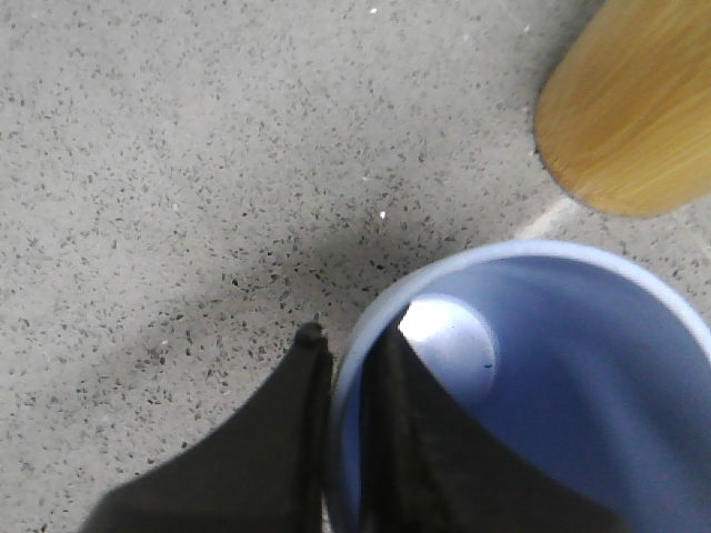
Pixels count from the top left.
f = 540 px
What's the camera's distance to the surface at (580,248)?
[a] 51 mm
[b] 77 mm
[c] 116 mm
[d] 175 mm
c
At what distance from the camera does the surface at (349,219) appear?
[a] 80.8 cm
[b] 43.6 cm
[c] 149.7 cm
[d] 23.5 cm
d
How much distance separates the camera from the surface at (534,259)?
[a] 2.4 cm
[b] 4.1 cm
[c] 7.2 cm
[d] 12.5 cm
d
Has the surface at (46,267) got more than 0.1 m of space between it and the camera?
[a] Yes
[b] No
a
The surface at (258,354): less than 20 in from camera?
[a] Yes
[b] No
a
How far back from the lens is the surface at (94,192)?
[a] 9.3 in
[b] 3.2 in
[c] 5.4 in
a
